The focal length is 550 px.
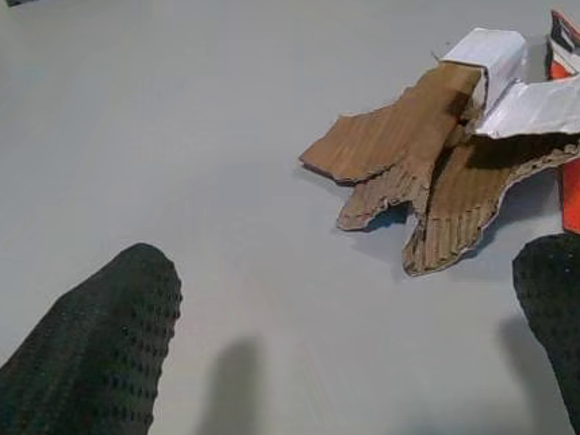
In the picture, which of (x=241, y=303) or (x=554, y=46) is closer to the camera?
(x=241, y=303)

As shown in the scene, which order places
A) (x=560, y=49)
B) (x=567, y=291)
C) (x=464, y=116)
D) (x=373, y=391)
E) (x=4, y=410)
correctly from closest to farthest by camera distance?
(x=4, y=410) < (x=567, y=291) < (x=373, y=391) < (x=464, y=116) < (x=560, y=49)

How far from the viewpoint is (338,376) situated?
149 mm

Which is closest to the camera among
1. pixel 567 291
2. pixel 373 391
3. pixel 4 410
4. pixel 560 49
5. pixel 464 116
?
pixel 4 410

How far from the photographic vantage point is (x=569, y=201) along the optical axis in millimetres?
181

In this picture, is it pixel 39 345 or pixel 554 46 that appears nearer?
pixel 39 345

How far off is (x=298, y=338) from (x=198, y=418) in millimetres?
36

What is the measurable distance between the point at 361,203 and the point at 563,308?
0.401ft

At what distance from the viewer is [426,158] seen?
18.2cm

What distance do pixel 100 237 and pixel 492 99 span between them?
15.9 cm

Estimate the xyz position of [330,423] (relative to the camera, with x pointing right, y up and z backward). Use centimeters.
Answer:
(1.0, -5.2, -13.8)

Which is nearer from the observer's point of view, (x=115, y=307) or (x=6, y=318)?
(x=115, y=307)

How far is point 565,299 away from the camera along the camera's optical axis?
0.082 meters

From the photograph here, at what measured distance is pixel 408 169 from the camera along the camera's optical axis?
18.7cm

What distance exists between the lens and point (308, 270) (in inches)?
7.34

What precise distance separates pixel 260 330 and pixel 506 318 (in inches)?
2.85

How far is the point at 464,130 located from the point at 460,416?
0.095 m

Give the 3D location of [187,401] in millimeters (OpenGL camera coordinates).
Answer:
(-28, -51, -152)

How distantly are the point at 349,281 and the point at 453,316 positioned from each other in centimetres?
3.6

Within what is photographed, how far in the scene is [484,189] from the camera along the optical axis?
0.172 m

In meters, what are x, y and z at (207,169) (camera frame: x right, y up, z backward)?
(-0.038, 0.022, -0.255)

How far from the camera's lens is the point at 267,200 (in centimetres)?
22.6

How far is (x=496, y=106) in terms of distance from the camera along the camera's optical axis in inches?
7.25
